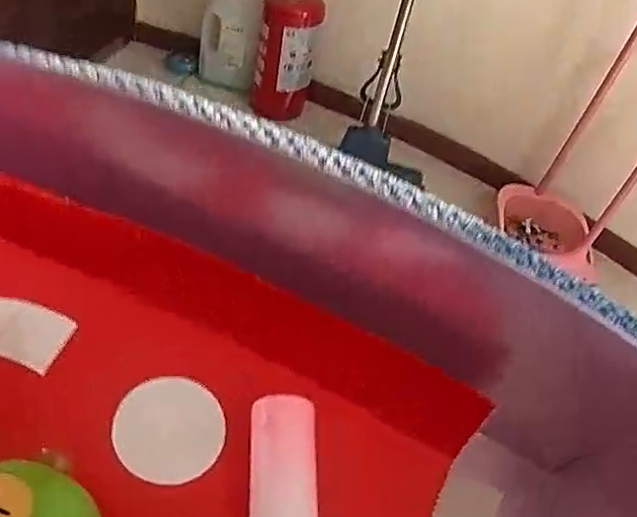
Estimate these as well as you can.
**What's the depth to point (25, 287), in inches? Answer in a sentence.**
From where the picture was taken, point (25, 287) is about 7.1 inches away.

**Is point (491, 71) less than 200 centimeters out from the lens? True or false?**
True

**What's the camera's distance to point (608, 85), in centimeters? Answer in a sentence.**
Seen from the camera, point (608, 85) lies at a depth of 105.4 centimeters.

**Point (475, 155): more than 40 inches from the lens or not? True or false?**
True

